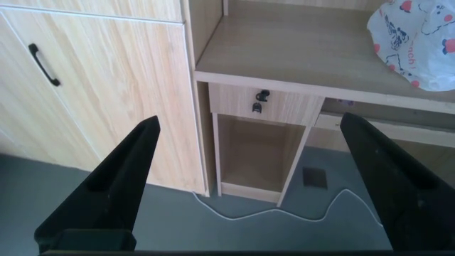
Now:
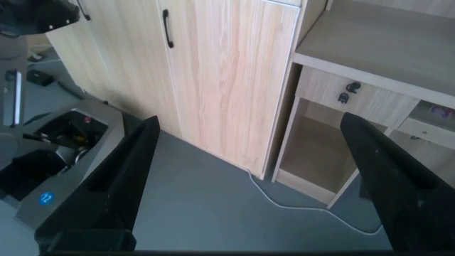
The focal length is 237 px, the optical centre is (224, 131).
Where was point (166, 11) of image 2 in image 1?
[33, 45]
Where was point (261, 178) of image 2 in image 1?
[207, 195]
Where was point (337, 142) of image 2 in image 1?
[272, 139]
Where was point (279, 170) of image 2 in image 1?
[221, 183]
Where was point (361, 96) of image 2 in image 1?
[273, 102]
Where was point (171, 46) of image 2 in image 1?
[57, 84]
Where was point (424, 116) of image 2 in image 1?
[334, 109]
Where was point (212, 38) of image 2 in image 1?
[101, 68]
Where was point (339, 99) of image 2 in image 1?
[253, 110]
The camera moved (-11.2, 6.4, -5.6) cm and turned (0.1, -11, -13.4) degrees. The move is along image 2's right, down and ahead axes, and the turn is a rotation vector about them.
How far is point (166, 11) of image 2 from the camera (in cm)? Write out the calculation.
In image 1: (33, 45)
Lens distortion: small
Without the rotation = (33, 45) rotated by (-0.1, 11, 13.4) degrees = (120, 23)
Parallax in x = 120 - 166 = -46 px
Pixels from centre = 120 - 224 = -104 px
Depth = (focal length · move right - pixels from centre · move ahead) / parallax = (237 · (-11.2) - (-104) · (-5.6)) / (-46) = (-2654.4 - 582.4) / (-46) = -3236.8 / (-46) = 70.4 cm
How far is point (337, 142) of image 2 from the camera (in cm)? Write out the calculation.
In image 1: (272, 139)
Lens distortion: small
Without the rotation = (272, 139) rotated by (-0.1, 11, 13.4) degrees = (318, 157)
Parallax in x = 318 - 337 = -19 px
Pixels from centre = 318 - 224 = 94 px
Depth = (focal length · move right - pixels from centre · move ahead) / parallax = (237 · (-11.2) - 94 · (-5.6)) / (-19) = (-2654.4 - (-526.4)) / (-19) = -2128 / (-19) = 112.0 cm
